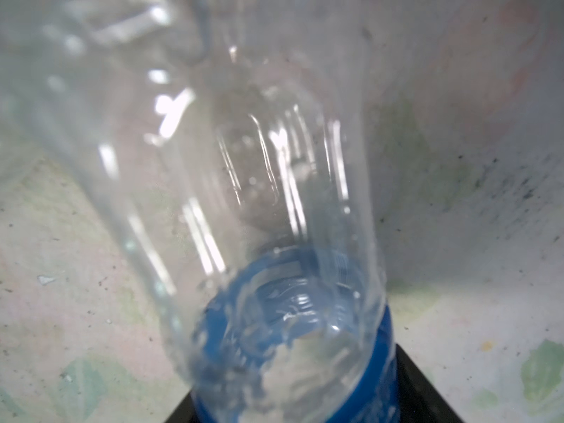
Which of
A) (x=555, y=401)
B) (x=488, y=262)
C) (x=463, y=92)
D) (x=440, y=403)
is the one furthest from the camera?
(x=555, y=401)

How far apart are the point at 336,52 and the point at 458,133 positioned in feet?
0.18

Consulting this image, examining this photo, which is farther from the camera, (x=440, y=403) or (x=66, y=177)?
(x=66, y=177)

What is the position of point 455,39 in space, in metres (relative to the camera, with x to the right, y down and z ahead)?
(0.059, -0.054, 0.076)

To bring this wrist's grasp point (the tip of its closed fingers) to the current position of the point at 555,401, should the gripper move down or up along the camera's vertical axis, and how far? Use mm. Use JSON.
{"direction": "down", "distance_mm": 62}

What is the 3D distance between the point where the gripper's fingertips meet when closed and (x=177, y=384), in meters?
0.09

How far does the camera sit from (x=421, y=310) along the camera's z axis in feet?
0.37

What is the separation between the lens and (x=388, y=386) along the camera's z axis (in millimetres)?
70

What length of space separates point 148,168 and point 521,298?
0.18 metres

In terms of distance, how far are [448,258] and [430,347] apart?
0.05m

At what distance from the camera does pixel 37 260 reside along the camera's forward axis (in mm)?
117

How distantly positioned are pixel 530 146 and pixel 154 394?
222mm

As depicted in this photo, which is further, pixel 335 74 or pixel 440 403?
pixel 335 74

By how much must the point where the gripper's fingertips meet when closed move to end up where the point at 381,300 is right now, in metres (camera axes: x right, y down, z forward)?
(0.040, -0.013, 0.019)

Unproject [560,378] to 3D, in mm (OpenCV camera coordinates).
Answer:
(173, 97, 125)

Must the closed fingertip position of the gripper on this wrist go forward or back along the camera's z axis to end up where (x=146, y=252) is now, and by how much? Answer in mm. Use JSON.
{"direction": "forward", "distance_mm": 20}

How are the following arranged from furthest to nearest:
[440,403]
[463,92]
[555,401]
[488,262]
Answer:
[555,401]
[488,262]
[463,92]
[440,403]

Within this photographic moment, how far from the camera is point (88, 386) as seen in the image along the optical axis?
14.5cm

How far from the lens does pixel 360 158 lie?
0.299ft

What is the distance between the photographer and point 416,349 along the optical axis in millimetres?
123

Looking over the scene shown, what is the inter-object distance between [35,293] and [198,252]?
82 millimetres

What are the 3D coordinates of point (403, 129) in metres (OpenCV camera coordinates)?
(0.046, -0.029, 0.087)

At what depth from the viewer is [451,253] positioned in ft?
0.34

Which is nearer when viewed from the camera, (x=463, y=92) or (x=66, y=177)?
(x=463, y=92)

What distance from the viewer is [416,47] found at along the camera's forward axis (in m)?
0.08

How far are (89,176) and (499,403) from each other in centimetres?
25.3

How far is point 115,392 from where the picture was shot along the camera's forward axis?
5.74 inches
